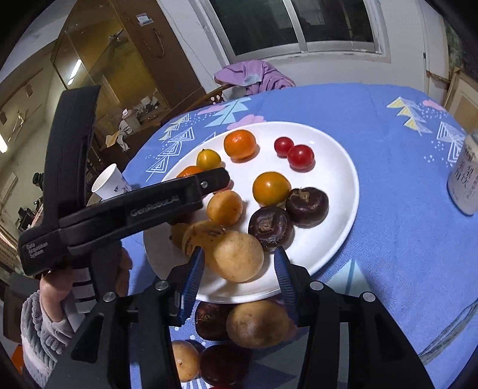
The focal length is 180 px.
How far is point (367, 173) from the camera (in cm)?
18.6
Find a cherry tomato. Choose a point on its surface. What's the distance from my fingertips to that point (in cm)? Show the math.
Where the fingertips would meet: at (241, 254), depth ≈ 12.9 cm
Cherry tomato: at (283, 143), depth ≈ 22.9 cm
Forward = object depth - fingertip depth = 22.9 - 12.9 = 10.0 cm
Right of the fingertips ≈ 5.5 cm
Down from the fingertips ≈ -11.6 cm
Total distance = √(forward² + right² + down²) = √(10.0² + 5.5² + (-11.6)²) = 16.3 cm
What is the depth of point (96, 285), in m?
0.089
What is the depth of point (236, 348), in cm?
11.3
